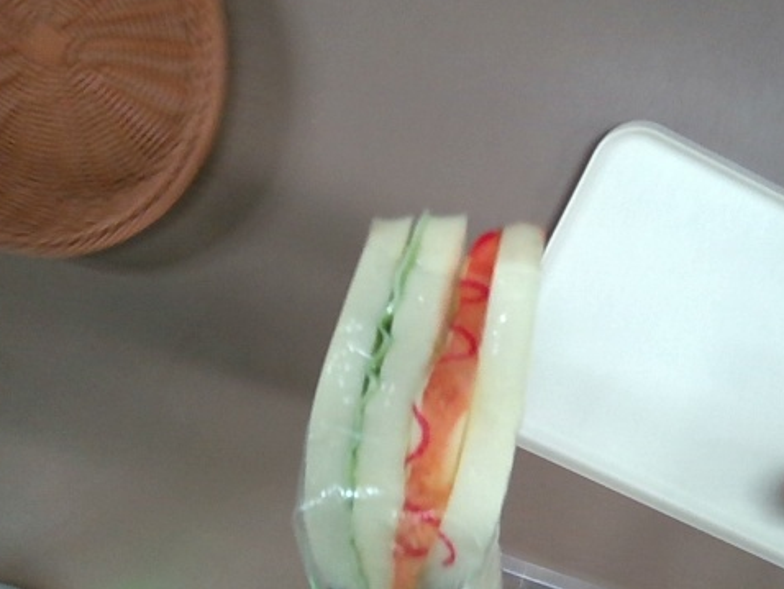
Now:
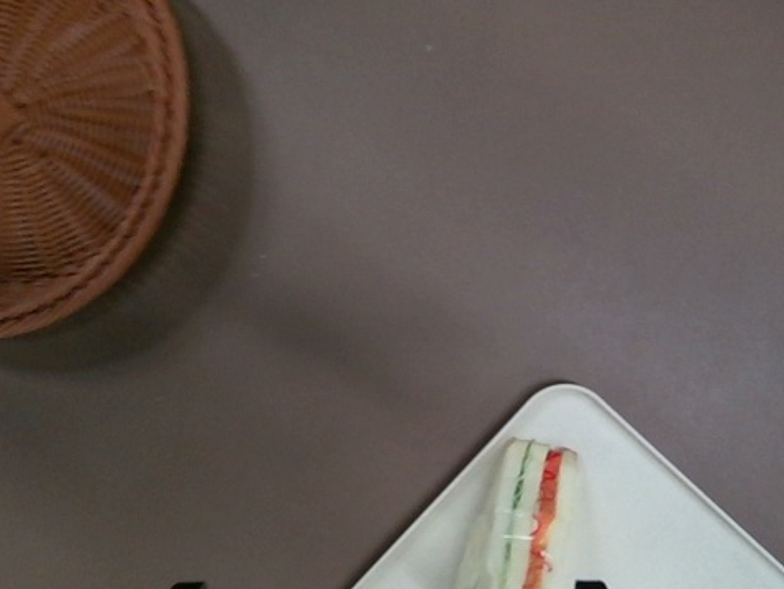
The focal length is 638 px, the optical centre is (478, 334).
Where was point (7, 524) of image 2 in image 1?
[190, 399]
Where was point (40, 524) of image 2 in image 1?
[215, 392]
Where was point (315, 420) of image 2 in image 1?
hidden
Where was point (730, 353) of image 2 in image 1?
[772, 53]
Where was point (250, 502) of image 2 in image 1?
hidden
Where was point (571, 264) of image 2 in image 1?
[598, 15]
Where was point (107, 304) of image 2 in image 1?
[200, 190]
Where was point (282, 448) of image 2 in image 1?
hidden
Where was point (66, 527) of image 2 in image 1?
[236, 388]
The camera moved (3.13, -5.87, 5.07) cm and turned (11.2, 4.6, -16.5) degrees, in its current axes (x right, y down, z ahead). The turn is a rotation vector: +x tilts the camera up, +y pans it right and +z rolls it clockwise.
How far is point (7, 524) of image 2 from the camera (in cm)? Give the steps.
In image 1: (190, 399)
Lens distortion: small
With the camera's turn undone = (190, 399) rotated by (-11.2, -4.6, 16.5) degrees = (92, 433)
Disparity in y = 433 − 524 = -91 px
Pixels from centre = 433 − 334 = 99 px
Depth = (focal length × move down − pixels from centre × move ahead) / disparity = (638 × (-5.87) − 99 × 5.07) / (-91) = (-3745.06 − 501.93) / (-91) = -4246.99 / (-91) = 46.7 cm
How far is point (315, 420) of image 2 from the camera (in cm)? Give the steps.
In image 1: hidden, so can't triangulate
Depth ≈ 44.6 cm
